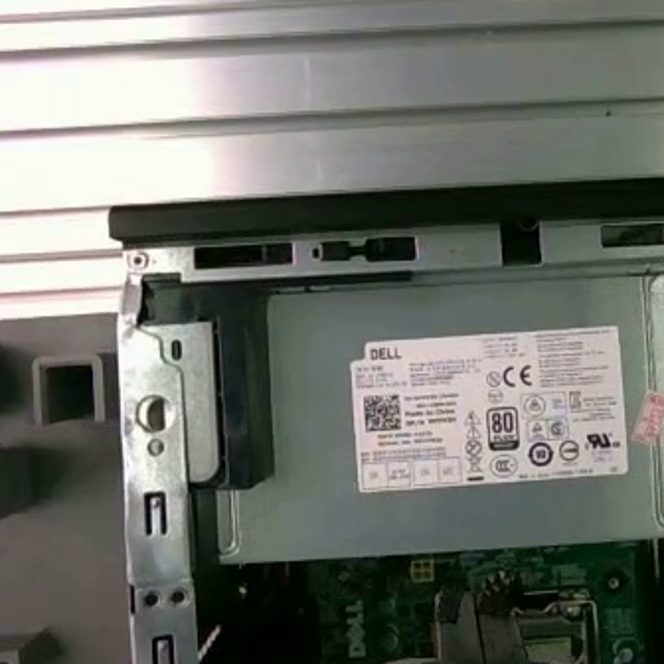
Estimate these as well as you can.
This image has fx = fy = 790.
Q1. In image coordinates where x increases rightward, what sign, negative or positive, does the horizontal displacement from the small pink sticker at (x=651, y=421) to the white label at (x=514, y=406) have?
A1. Negative.

Q2. If I drag the white label at (x=514, y=406) straight away from the small pink sticker at (x=651, y=421), which way does it move in the image, left or right?
A2. Left.

